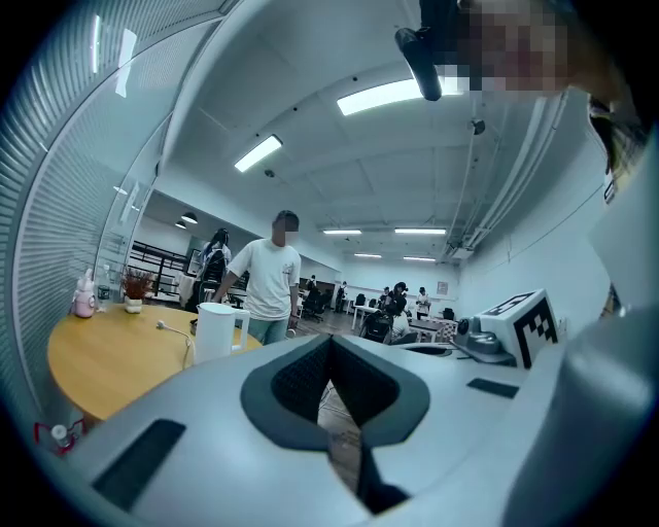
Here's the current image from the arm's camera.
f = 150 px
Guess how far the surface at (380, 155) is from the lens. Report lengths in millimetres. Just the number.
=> 2643
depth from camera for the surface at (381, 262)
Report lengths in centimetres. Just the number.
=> 601.7
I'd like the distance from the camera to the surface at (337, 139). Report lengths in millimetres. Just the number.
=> 2474
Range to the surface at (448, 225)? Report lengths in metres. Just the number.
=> 4.185
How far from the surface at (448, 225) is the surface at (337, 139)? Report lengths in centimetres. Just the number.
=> 418.7
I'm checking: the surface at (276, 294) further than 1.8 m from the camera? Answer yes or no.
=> no
